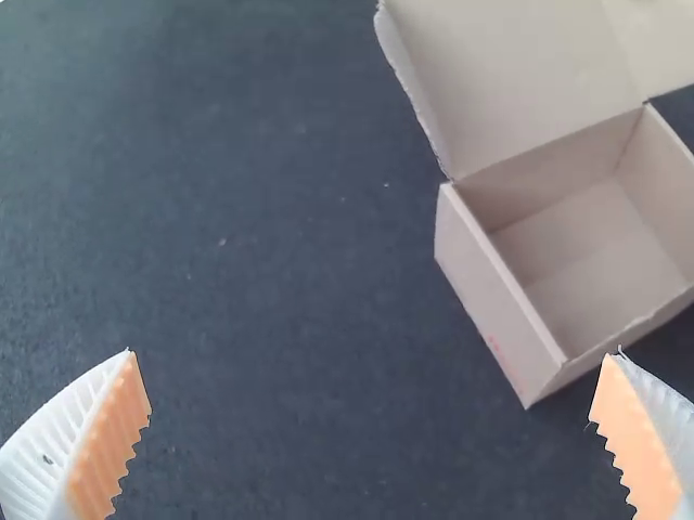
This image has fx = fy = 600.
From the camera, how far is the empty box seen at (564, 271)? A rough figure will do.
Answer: Approx. 0.41 m
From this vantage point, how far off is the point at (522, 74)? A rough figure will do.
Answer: Approx. 0.34 m
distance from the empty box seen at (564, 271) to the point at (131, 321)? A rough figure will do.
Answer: Approx. 0.31 m
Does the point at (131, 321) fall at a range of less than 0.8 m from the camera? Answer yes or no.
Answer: Yes
